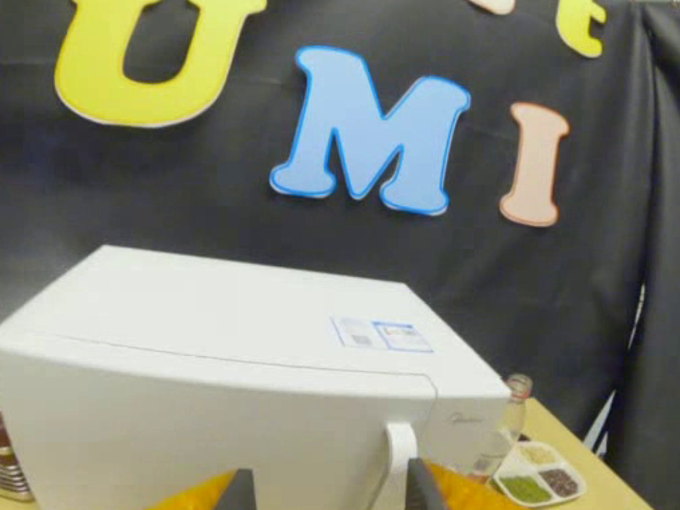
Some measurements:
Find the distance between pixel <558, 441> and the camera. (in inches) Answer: 26.2 in.
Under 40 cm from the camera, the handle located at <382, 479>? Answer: Yes.
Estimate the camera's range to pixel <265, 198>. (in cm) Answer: 71.1 cm.
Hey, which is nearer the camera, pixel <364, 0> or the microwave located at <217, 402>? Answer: The microwave located at <217, 402>.
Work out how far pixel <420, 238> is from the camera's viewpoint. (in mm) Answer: 830 mm.
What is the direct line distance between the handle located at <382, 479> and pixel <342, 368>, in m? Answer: 0.115 m.
